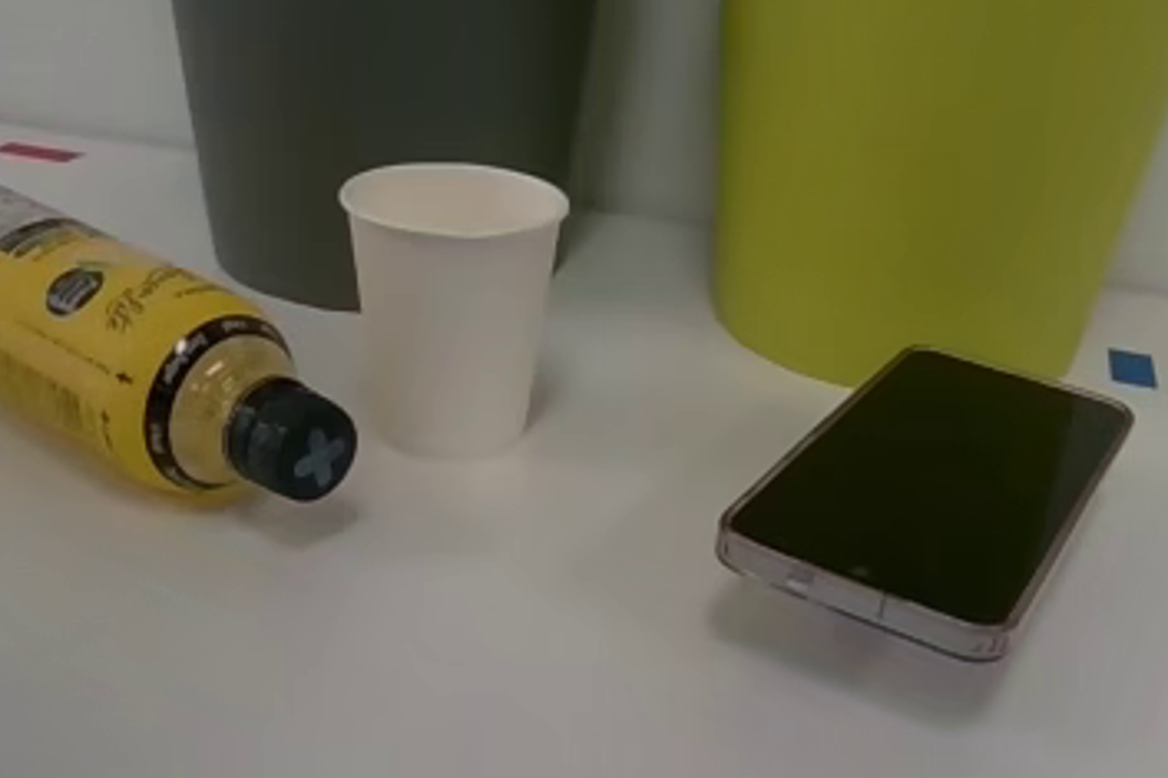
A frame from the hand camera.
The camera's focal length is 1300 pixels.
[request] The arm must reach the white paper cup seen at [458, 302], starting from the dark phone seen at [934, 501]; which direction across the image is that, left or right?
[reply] left
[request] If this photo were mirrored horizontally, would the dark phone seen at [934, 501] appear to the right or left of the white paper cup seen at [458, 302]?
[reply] left
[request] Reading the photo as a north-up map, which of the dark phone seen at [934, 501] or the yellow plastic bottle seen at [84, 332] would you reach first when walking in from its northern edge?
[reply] the yellow plastic bottle
